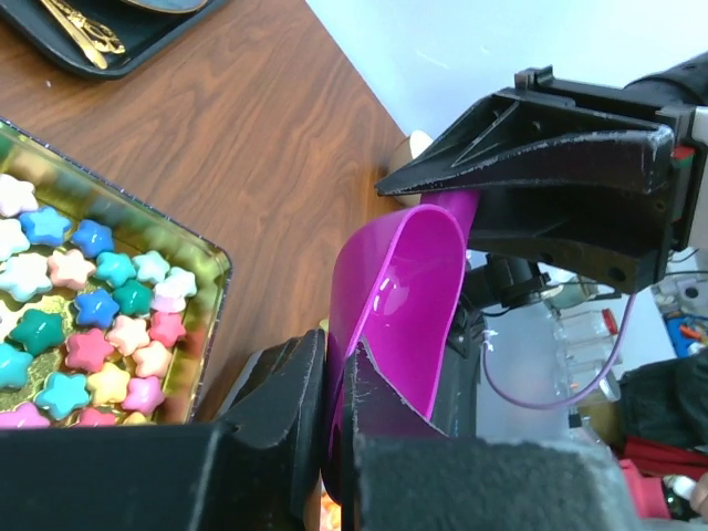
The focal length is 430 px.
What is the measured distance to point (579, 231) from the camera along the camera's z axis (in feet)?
0.649

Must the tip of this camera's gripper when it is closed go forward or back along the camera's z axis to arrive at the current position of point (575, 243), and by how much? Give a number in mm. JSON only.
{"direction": "forward", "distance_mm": 47}

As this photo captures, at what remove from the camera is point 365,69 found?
74.2 centimetres

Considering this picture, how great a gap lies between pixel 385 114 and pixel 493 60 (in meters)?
0.194

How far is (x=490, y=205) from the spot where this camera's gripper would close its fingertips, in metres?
0.122

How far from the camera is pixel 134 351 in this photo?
0.256m

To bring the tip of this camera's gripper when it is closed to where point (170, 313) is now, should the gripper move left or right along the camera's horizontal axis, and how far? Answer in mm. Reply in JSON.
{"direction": "left", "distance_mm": 116}

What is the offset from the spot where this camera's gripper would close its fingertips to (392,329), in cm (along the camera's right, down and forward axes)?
(2.2, 0.2, 3.9)

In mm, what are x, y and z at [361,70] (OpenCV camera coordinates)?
(0, -344, 743)

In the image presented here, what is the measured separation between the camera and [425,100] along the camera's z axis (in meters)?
0.763

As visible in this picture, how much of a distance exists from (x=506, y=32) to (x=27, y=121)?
64.8cm

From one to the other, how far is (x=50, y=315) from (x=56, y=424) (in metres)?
0.056

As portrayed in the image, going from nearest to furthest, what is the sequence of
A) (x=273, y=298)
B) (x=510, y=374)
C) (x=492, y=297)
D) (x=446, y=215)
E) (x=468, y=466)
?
1. (x=468, y=466)
2. (x=446, y=215)
3. (x=273, y=298)
4. (x=492, y=297)
5. (x=510, y=374)

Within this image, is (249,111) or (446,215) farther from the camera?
(249,111)

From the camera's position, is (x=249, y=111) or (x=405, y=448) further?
(x=249, y=111)

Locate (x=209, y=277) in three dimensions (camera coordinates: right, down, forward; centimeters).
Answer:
(-10.5, 0.6, 29.7)

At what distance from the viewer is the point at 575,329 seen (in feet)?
3.495

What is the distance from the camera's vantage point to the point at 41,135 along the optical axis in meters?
0.271

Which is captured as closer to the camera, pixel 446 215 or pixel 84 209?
pixel 446 215

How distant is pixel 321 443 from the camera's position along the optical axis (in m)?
0.105

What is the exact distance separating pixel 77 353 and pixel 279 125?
326 mm

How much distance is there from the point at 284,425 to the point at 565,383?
107.9cm

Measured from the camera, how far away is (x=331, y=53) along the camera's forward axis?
2.089 feet

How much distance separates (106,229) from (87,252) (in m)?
0.020

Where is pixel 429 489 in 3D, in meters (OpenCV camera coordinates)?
(0.005, 0.016, 0.031)

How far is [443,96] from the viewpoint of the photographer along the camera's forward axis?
75.2 cm

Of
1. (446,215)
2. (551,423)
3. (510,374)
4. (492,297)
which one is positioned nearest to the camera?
(446,215)
